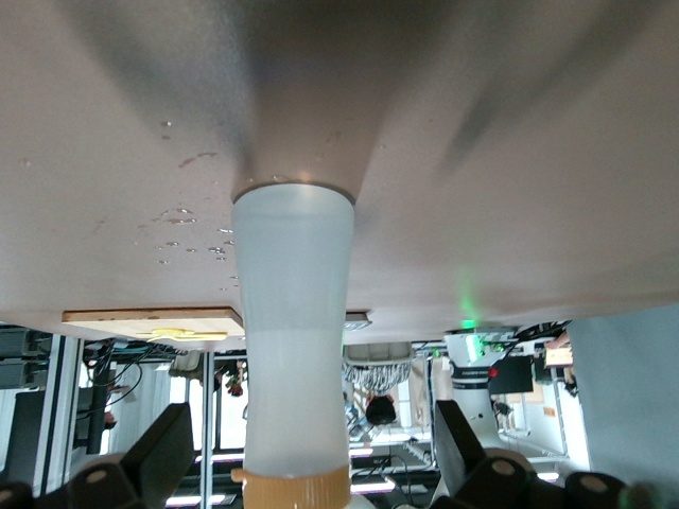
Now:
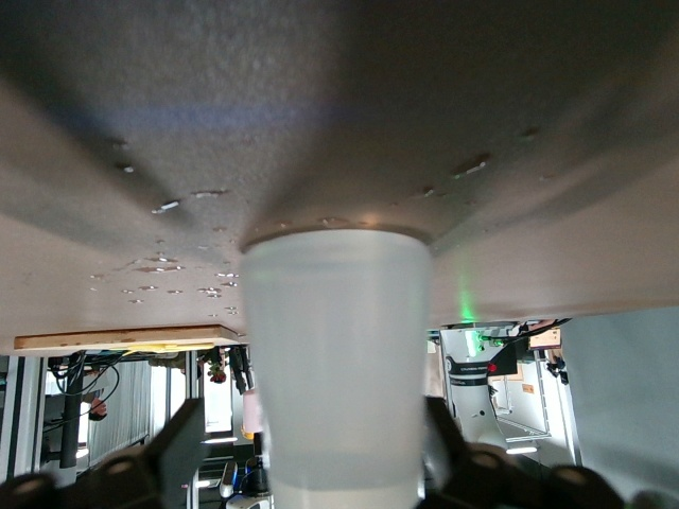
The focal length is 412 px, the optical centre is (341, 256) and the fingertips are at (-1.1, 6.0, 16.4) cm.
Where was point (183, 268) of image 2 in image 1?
[196, 221]
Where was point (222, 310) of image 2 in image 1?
[228, 280]
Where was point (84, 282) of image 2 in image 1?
[130, 234]
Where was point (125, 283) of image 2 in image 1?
[158, 237]
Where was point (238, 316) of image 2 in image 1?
[239, 288]
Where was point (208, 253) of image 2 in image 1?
[211, 206]
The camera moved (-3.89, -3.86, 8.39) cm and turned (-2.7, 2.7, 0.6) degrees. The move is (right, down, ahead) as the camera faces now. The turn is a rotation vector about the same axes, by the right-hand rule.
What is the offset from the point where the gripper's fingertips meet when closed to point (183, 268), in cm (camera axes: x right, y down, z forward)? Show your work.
Match in image 1: (196, 221)
Lens distortion: small
Corrected for the turn = (196, 221) rotated by (2.7, -2.7, -0.6) degrees = (173, 202)
Shift in y = 202 − 268 = -66 px
Pixels from centre = 202 − 256 = -54 px
Depth = (focal length × move down − pixels from centre × move ahead) ÷ shift = (412 × (-3.86) − (-54) × 8.39) ÷ (-66) = (-1590.32 − (-453.06)) ÷ (-66) = -1137.26 ÷ (-66) = 17.2 cm
Right of the camera = (x − centre x) × depth ÷ focal length = (183 − 341) × 17.2 ÷ 412 = -6.6 cm
Down from the camera = (y − centre y) × depth ÷ focal length = (268 − 256) × 17.2 ÷ 412 = 0.5 cm
From the fingertips = (right, down, depth) − fingertips = (-6.6, 0.5, 17.2) − (-1.1, 6.0, 16.4) = (-5.5, -5.5, 0.8) cm
Is that point where the fingertips would close? no
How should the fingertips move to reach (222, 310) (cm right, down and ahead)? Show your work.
Match in image 1: (228, 280)
Lens distortion: small
Corrected for the turn = (228, 280) rotated by (2.7, -2.7, -0.6) degrees = (207, 262)
Shift in y = 262 − 310 = -48 px
Pixels from centre = 262 − 256 = 6 px
Depth = (focal length × move down − pixels from centre × move ahead) ÷ shift = (412 × (-3.86) − 6 × 8.39) ÷ (-48) = (-1590.32 − 50.34) ÷ (-48) = -1640.66 ÷ (-48) = 34.2 cm
Right of the camera = (x − centre x) × depth ÷ focal length = (222 − 341) × 34.2 ÷ 412 = -9.9 cm
Down from the camera = (y − centre y) × depth ÷ focal length = (310 − 256) × 34.2 ÷ 412 = 4.5 cm
From the fingertips = (right, down, depth) − fingertips = (-9.9, 4.5, 34.2) − (-1.1, 6.0, 16.4) = (-8.8, -1.5, 17.8) cm
Is that point where the fingertips would close? no
